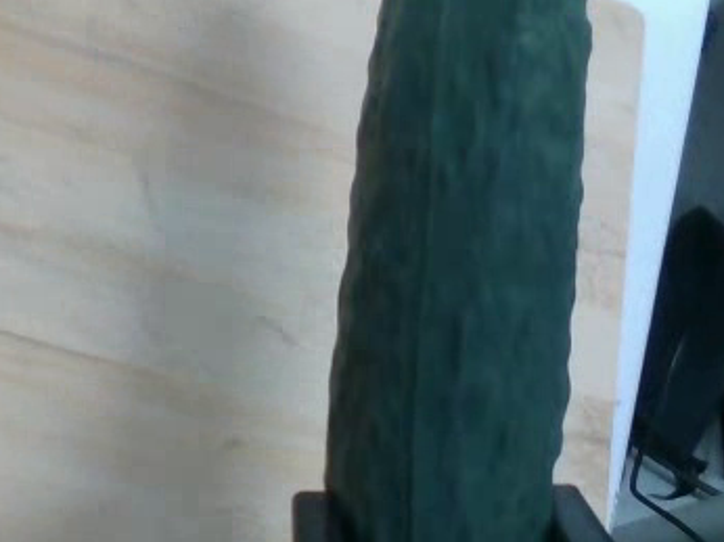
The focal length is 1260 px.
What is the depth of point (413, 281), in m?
0.18
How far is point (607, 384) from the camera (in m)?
0.32
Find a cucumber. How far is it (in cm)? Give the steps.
Position in the image: (448, 379)
Edges: (339, 324), (567, 335)
Size in pixels = √((567 - 339)² + (335 - 324)²) = 228 px
True size ≈ 3.2 cm
Depth = focal length × true size / size in pixels = 1260 × 3.2 / 228 = 17.7 cm
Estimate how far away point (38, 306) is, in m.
0.27
